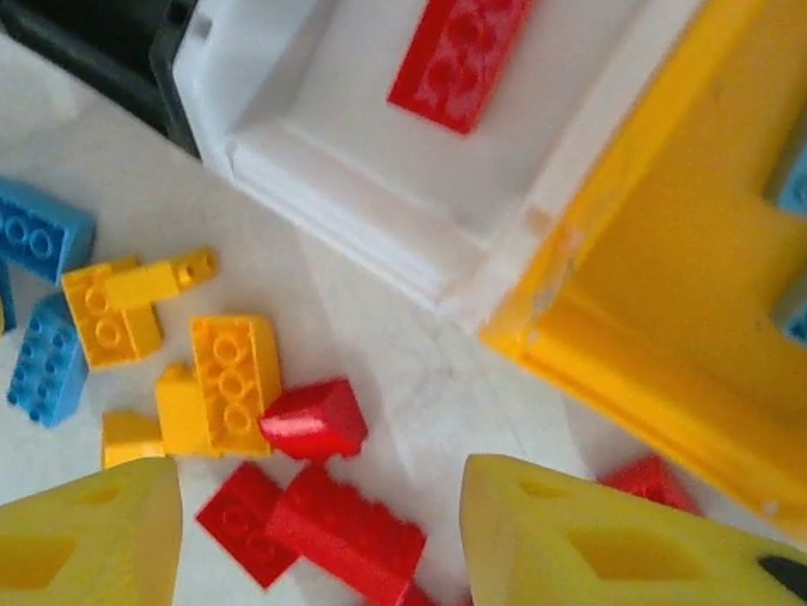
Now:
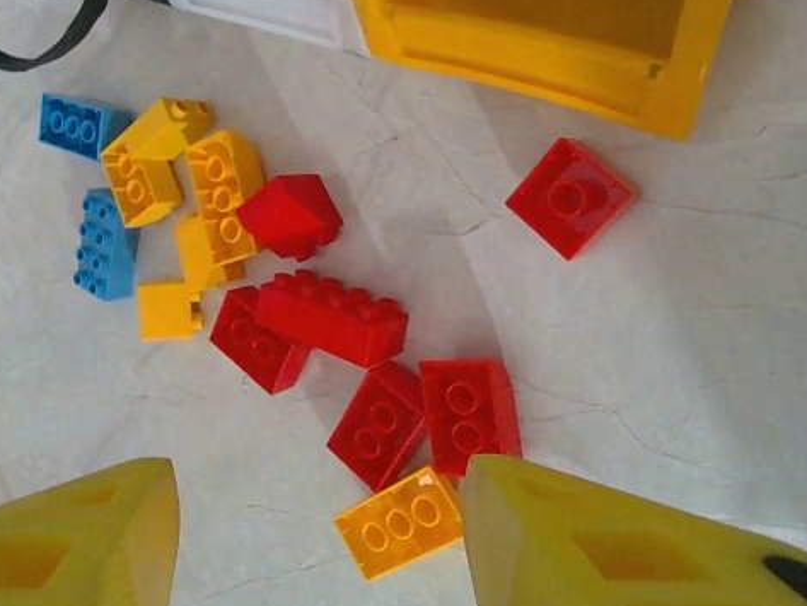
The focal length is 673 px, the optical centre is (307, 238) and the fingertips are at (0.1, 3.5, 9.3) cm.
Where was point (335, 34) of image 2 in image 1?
[427, 293]
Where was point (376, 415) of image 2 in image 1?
out of view
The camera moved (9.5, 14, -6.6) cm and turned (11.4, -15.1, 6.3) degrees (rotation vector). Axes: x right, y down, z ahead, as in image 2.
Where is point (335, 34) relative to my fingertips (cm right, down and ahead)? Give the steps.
Match in image 1: (427, 293)
Lens distortion: small
With the camera's turn undone = (427, 293) rotated by (-11.4, 15.1, -6.3) degrees = (647, 418)
Disparity in y = 418 - 34 = 384 px
Pixels from centre = 418 - 238 = 180 px
Depth = (focal length × move down - pixels from centre × move ahead) / disparity = (673 × 14 - 180 × (-6.6)) / 384 = (9422 - (-1188)) / 384 = 10610 / 384 = 27.6 cm
Right of the camera = (x - centre x) × depth / focal length = (335 - 307) × 27.6 / 673 = 1.1 cm
Down from the camera = (y - centre y) × depth / focal length = (34 - 238) × 27.6 / 673 = -8.4 cm
Offset = (right, down, depth) - fingertips = (1.1, -8.4, 27.6) - (0.1, 3.5, 9.3) = (1.0, -11.9, 18.3) cm
Between the fingers? no
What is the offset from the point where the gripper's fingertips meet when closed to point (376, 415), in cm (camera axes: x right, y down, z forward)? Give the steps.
Match in image 1: out of view, so can't triangulate
Depth by eye ≈ 29.5 cm
Right of the camera = (x - centre x) × depth / focal length = (376 - 307) × 29.5 / 673 = 3.0 cm
Down from the camera = (y - centre y) × depth / focal length = (415 - 238) × 29.5 / 673 = 7.8 cm
Offset = (right, down, depth) - fingertips = (3.0, 7.8, 29.5) - (0.1, 3.5, 9.3) = (2.9, 4.3, 20.2) cm
Between the fingers? no
